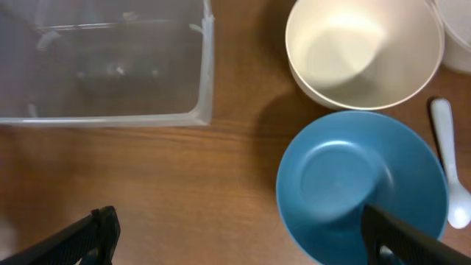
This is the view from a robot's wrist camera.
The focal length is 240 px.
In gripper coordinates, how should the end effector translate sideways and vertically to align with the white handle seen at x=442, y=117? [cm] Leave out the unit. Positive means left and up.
(-26.2, -3.6)
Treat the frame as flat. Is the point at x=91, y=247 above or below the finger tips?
below
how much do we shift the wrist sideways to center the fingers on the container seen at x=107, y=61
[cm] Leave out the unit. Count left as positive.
19.4
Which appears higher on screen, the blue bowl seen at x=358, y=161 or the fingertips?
the blue bowl seen at x=358, y=161
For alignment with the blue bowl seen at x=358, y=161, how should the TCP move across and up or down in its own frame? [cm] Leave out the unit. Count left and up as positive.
(-15.9, -9.0)
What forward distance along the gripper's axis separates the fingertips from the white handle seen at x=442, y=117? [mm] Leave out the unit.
208
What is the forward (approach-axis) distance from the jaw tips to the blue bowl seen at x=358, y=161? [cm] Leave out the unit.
19.0
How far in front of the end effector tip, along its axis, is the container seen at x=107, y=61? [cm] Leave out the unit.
30.0
